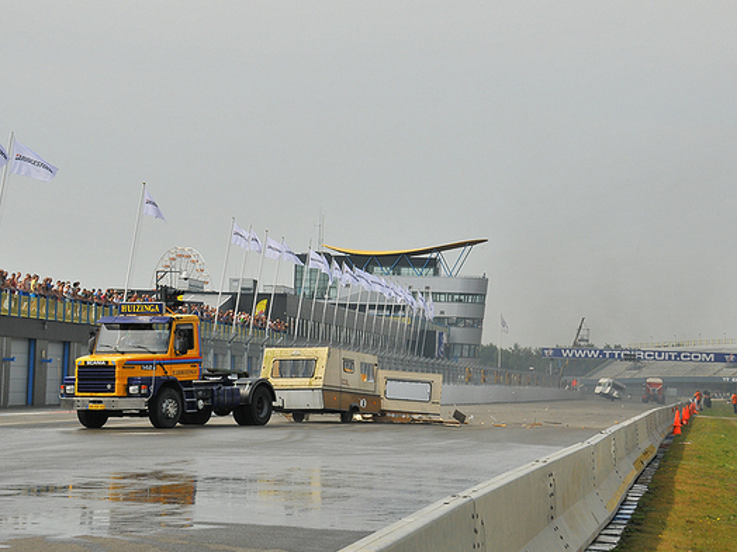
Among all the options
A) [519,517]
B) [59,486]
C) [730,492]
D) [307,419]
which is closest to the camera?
[519,517]

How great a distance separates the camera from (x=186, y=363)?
25629mm

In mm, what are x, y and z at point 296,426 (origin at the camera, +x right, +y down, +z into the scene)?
(-2142, 4452, 29481)

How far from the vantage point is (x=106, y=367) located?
24.5m

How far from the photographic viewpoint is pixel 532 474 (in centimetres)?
811

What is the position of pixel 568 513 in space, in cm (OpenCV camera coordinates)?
(191, 226, 943)

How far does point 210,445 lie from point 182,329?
6.31 meters

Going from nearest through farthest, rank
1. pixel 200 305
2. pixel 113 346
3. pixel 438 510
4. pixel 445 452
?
pixel 438 510 → pixel 445 452 → pixel 113 346 → pixel 200 305

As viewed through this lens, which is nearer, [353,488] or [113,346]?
[353,488]

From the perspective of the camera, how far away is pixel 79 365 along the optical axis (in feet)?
81.2

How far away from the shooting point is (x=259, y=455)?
1761cm

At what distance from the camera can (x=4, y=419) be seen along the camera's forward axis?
31.5 meters

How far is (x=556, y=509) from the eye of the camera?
8.83m

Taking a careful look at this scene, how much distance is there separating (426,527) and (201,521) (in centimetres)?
470

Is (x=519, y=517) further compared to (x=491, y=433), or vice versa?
(x=491, y=433)

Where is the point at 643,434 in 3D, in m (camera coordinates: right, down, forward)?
(5.85, 3.38, 21.11)

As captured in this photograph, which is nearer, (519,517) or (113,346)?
(519,517)

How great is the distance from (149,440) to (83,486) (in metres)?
9.21

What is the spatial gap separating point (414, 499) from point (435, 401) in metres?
24.7

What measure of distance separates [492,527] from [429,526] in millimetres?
1458

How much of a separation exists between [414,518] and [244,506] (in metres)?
5.56

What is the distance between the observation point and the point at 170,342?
83.0ft

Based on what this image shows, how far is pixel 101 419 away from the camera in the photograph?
25929mm
